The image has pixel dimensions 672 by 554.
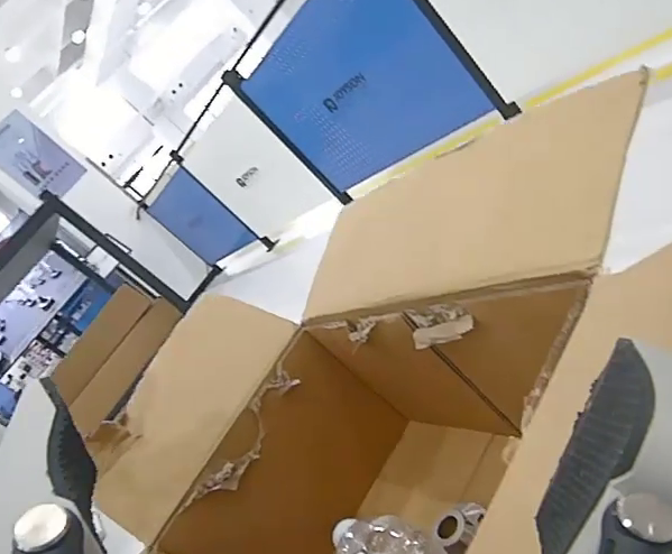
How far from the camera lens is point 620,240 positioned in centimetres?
143.4

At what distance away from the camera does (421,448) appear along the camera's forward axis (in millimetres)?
520

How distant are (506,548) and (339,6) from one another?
2613 millimetres

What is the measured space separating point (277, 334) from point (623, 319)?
34.2 cm

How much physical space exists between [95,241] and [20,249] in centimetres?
12.7

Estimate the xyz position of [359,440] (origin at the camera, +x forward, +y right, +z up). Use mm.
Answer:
(529, 22, -172)

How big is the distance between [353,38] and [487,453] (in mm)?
2438

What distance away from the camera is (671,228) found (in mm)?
1328

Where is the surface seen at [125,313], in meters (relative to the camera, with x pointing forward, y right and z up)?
(1.033, -0.398, -0.085)

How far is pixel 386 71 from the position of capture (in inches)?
102.96

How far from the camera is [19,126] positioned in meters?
3.364

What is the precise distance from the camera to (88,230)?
991mm

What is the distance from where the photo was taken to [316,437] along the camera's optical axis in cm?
50.6

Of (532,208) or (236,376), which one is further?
(236,376)

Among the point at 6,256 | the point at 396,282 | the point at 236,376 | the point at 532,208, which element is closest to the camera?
the point at 532,208

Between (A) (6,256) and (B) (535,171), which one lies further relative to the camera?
(A) (6,256)

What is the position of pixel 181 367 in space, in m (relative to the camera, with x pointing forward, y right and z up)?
(0.521, -0.149, -0.096)

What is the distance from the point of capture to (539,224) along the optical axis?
0.282 meters

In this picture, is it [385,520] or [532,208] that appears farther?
[385,520]

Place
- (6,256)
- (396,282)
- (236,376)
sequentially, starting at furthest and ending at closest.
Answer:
1. (6,256)
2. (236,376)
3. (396,282)

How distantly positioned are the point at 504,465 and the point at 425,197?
22.9 cm

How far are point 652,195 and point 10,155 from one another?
3.414 meters

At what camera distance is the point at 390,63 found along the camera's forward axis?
2.580 m
